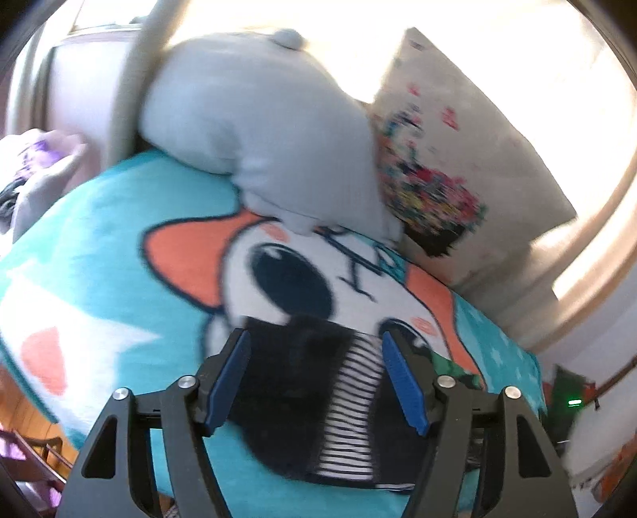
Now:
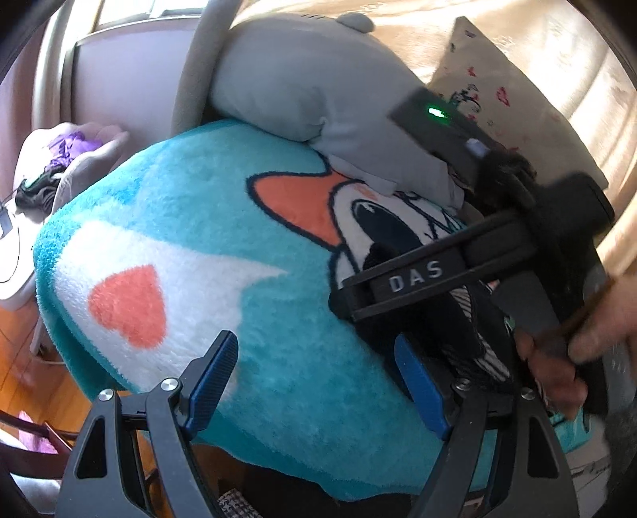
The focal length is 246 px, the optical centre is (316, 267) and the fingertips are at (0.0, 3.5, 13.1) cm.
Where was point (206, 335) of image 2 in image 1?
[93, 392]
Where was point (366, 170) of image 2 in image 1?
[282, 206]
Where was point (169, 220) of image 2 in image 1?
[72, 282]
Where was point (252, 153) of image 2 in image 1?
[160, 196]
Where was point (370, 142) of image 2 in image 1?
[284, 177]
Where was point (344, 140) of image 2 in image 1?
[257, 176]
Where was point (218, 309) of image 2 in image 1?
[100, 370]
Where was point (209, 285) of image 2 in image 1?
[94, 347]
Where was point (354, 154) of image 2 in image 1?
[268, 190]
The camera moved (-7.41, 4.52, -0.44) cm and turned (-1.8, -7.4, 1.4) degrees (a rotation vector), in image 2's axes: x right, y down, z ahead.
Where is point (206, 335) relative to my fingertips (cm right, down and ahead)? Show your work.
In image 1: (93, 392)
Lens distortion: too large to triangulate
Depth by eye ≈ 12.0 cm
Right of the camera ≈ -6.0 cm
Down from the camera ≈ 3.7 cm
From the fingertips = (right, down, depth) - fingertips = (-6.0, 3.7, 12.0) - (0.0, 3.5, 13.1) = (-6.0, 0.2, -1.1) cm
Between the fingers? no
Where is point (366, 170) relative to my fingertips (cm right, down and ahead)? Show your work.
In image 1: (282, 206)
Lens distortion: too large to triangulate
Depth by eye ≈ 31.0 cm
Right of the camera ≈ 6.8 cm
Down from the camera ≈ -13.2 cm
From the fingertips = (right, down, depth) - fingertips = (6.8, -13.2, 31.0) - (0.0, 3.5, 13.1) = (6.8, -16.7, 17.9) cm
Between the fingers? no
